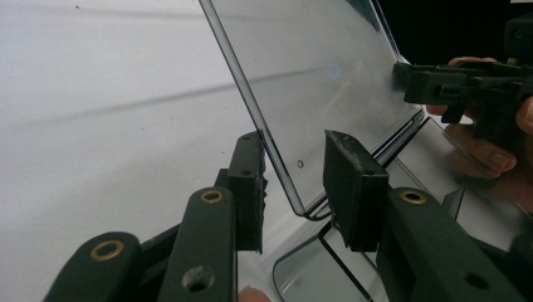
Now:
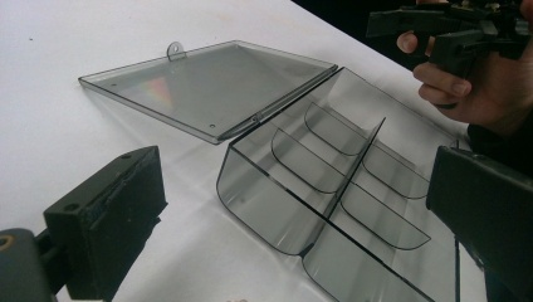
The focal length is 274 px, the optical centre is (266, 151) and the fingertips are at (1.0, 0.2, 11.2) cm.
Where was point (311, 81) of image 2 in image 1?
[398, 133]
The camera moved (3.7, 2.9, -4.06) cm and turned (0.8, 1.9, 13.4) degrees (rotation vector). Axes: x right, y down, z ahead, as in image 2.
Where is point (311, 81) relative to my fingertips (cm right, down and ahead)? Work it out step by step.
In image 1: (398, 133)
Lens distortion: small
With the camera's turn undone = (398, 133) rotated by (-0.8, -1.9, -13.4) degrees = (380, 108)
Parallax in x = 380 - 311 = 69 px
Pixels from centre = 380 - 266 = 114 px
Depth = (focal length * move right - pixels from centre * move ahead) / parallax = (274 * 3.7 - 114 * (-4.06)) / 69 = (1013.8 - (-462.84)) / 69 = 1476.64 / 69 = 21.4 cm
Right of the camera = (x - centre x) * depth / focal length = (311 - 266) * 21.4 / 274 = 3.5 cm
Down from the camera = (y - centre y) * depth / focal length = (81 - 151) * 21.4 / 274 = -5.5 cm
Offset = (right, down, depth) - fingertips = (3.5, -5.5, 21.4) - (1.0, 0.2, 11.2) = (2.5, -5.7, 10.2) cm
If I closed now, would that point be between the fingertips? no
